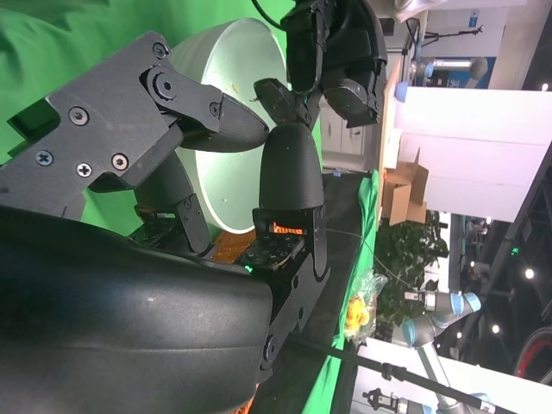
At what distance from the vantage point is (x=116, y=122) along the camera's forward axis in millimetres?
99

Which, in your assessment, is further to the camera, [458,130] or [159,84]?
[458,130]

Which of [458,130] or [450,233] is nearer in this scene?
[458,130]

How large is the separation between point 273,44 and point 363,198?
1072 mm

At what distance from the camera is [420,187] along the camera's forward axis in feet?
8.05

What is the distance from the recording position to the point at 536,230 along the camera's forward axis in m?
5.09

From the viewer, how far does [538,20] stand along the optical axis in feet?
11.80

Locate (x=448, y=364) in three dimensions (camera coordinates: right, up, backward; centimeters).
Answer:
(93.4, -87.7, -184.1)

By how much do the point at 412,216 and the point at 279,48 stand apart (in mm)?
2465

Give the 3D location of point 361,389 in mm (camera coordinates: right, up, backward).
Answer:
(362, -806, -1464)

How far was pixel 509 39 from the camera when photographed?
12.376 feet

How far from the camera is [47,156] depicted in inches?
3.27

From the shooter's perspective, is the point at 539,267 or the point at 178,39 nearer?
the point at 178,39

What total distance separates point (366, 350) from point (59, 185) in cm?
206.3

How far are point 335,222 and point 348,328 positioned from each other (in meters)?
0.39

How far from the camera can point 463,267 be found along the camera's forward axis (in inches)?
220.36

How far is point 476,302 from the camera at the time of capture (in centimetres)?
131.0

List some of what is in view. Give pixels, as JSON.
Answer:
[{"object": "bowl", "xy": [247, 101]}]
